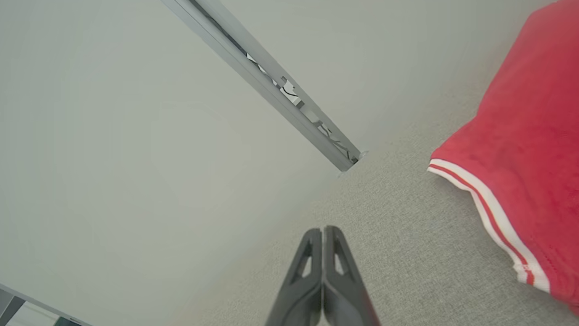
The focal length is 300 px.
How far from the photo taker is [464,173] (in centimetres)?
22.8

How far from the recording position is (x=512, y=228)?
164 millimetres

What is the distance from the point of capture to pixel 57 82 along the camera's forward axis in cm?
75.0

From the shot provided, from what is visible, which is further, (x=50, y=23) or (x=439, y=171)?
(x=50, y=23)

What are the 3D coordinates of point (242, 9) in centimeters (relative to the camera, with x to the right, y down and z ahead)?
(-9.3, -30.8, 67.9)

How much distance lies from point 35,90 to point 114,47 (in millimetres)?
222

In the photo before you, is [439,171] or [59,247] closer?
[439,171]

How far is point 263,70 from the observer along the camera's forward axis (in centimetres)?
72.8

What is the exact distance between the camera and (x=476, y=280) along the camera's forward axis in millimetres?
184

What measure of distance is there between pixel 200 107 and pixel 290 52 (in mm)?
241

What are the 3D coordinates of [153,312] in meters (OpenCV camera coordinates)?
(-0.460, 0.502, 1.010)

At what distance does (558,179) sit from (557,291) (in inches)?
2.56

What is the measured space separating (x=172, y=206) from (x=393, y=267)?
0.731 metres

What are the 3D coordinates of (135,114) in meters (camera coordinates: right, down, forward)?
(-0.355, -0.109, 0.769)

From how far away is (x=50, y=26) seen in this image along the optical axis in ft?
2.320

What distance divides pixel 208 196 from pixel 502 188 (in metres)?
0.744

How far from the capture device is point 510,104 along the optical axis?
0.216 meters

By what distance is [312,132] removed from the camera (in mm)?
761

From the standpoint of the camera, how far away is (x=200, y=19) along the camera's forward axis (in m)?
0.694

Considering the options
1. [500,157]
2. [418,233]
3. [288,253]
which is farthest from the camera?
[288,253]

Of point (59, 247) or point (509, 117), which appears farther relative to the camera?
point (59, 247)

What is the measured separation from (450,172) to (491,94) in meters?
0.072

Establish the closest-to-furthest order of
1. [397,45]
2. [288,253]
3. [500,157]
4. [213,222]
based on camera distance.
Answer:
1. [500,157]
2. [288,253]
3. [397,45]
4. [213,222]
